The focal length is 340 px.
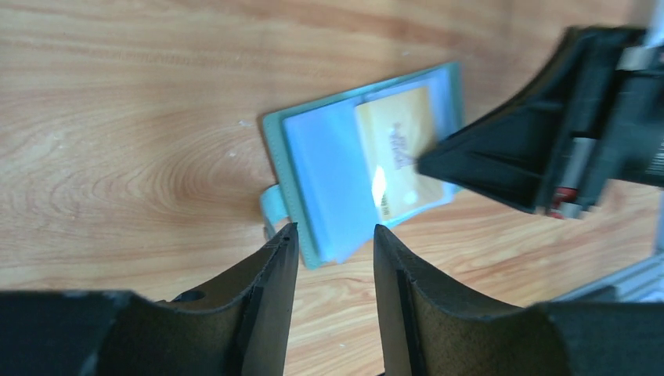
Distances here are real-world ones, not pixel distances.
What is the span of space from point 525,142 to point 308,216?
0.446 ft

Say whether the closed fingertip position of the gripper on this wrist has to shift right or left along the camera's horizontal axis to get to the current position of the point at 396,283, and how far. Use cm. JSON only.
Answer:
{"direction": "right", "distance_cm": 1.7}

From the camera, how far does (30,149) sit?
0.482 feet

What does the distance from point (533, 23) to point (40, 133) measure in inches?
14.73

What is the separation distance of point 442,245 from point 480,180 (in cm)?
8.7

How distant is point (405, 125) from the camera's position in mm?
237

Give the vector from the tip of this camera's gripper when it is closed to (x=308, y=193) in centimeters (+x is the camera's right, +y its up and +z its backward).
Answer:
(-1.7, 1.6, -5.9)

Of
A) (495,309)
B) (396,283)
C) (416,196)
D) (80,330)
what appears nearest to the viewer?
(80,330)

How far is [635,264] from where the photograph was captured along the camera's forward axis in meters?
0.518

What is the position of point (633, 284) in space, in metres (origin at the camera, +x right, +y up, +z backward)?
(0.463, -0.146, -0.523)

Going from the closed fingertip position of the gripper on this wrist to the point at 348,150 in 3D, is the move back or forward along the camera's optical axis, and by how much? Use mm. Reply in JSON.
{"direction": "forward", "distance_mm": 67}

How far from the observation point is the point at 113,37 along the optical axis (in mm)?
156

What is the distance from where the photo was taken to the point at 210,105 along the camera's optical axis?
18.1 cm

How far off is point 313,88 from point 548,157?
143mm

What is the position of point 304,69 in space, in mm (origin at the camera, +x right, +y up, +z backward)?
(-20, 74, -205)

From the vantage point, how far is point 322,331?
0.240m

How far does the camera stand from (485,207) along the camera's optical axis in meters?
0.311

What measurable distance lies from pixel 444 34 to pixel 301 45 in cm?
12.1

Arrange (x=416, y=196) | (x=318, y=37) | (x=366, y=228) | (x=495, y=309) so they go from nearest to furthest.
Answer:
(x=495, y=309)
(x=318, y=37)
(x=366, y=228)
(x=416, y=196)

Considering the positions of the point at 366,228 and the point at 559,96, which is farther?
the point at 366,228

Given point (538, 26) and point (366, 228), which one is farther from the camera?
point (538, 26)

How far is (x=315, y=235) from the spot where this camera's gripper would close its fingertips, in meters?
0.065

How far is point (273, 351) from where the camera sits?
0.304 feet

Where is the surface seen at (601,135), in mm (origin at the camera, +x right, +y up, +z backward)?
(132, 28, -168)

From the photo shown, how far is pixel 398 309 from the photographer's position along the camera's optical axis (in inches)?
3.47

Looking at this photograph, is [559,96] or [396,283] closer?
[396,283]

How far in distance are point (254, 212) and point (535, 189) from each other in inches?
6.64
